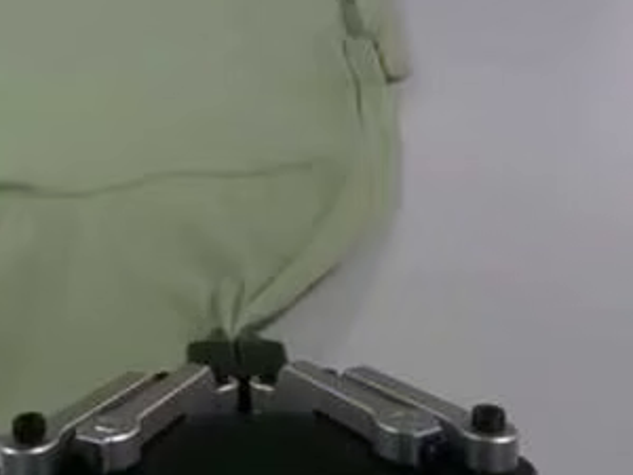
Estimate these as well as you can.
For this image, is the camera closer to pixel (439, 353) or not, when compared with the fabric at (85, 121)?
yep
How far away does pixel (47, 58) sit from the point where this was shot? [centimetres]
41.5 cm
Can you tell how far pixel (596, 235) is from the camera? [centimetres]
30.4 cm
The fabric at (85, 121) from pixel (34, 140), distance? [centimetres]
2.9 cm
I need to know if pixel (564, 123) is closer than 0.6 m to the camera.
yep
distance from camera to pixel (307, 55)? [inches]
16.4 in
